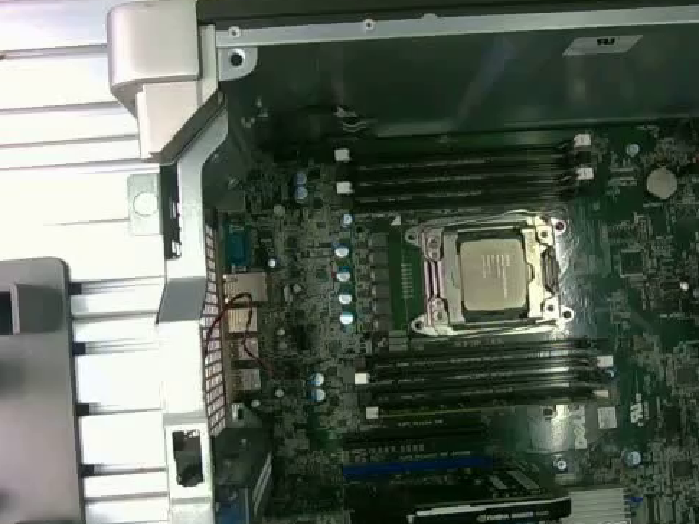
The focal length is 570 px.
Q1. I'm trying to figure out if the spot at (78,30) or the spot at (224,403) is closer to the camera. Which?
A1. the spot at (224,403)

Q2. distance camera the spot at (39,517)
A2. 35 cm

Q3. Let me know whether the spot at (79,485) is farther from the camera than 80 cm.
A3. no

Q4. How far does the camera sit from the spot at (379,104)?
A4. 31 cm

Q5. What distance is the spot at (300,87) from the camera at?
A5. 27 cm

Q6. Between the spot at (78,30) and the spot at (224,403), how far is it?
A6. 27 cm

